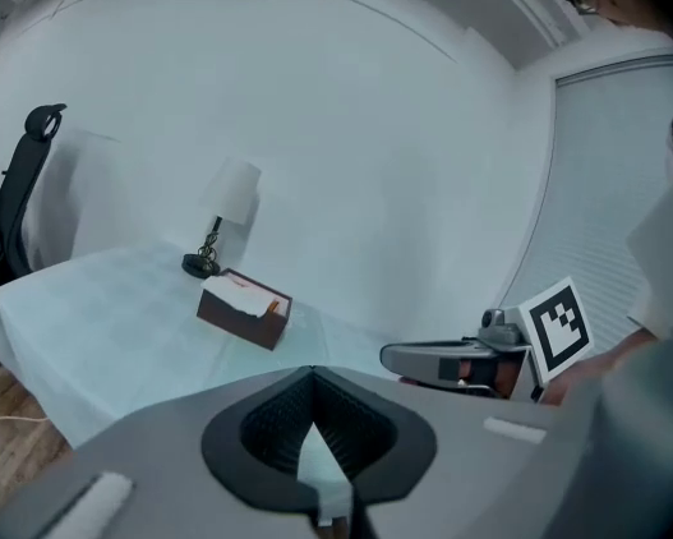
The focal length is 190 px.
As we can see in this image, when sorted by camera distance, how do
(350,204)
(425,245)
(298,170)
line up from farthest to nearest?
1. (425,245)
2. (350,204)
3. (298,170)

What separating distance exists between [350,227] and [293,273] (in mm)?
288

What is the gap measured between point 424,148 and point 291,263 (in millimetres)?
747

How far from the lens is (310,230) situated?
0.72m

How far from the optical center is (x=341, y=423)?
0.242 ft

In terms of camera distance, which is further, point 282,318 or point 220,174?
point 220,174

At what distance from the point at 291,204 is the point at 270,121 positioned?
1.081 feet

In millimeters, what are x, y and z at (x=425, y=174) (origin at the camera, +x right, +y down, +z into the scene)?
(388, -409, 759)

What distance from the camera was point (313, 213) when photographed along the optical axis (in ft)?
2.31

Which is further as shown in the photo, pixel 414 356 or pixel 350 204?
pixel 350 204

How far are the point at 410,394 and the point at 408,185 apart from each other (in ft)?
2.75

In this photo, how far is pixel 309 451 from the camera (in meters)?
0.24

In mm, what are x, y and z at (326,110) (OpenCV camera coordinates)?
(-26, -607, 619)

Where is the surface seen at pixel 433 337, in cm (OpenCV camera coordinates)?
(53.5, 36.7, 97.2)

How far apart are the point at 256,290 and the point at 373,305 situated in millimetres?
559

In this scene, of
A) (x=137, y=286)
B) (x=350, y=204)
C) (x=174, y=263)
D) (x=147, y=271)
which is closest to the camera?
(x=137, y=286)

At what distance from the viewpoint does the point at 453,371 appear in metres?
0.14

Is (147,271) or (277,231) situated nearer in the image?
(147,271)

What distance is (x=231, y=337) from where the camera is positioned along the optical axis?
0.38m

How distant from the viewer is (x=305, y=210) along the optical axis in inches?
27.40

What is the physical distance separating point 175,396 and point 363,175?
32.70 inches

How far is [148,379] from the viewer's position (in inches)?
7.38

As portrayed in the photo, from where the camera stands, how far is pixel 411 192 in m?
0.77
